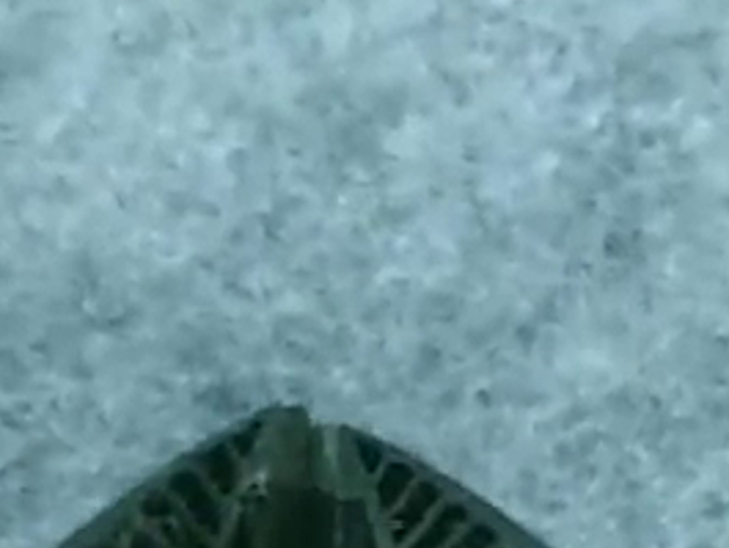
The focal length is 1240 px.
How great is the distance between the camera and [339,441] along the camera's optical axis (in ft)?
0.392

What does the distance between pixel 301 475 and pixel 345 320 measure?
18 millimetres

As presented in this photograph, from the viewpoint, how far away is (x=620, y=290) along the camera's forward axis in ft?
0.409

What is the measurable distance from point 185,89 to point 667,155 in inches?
1.96

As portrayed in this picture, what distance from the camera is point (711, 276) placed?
0.407 ft

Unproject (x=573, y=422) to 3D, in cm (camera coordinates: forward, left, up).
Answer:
(12.7, -2.1, -1.5)

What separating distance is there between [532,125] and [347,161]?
1.9 centimetres

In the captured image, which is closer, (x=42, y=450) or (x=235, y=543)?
(x=235, y=543)

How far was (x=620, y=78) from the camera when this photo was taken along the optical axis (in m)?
0.123

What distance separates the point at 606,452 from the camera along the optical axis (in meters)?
0.127

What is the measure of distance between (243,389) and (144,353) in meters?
0.011

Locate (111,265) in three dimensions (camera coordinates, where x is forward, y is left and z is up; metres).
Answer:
(0.129, 0.026, 0.001)

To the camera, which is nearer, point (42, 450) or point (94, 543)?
point (94, 543)

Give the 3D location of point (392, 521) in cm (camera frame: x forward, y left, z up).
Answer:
(10.7, -0.2, -2.1)

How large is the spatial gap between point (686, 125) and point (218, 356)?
0.174 feet

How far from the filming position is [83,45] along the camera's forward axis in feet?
0.427

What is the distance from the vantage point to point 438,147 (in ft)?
0.411

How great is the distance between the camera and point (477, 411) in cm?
12.7

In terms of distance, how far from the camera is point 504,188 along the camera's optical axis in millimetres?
125
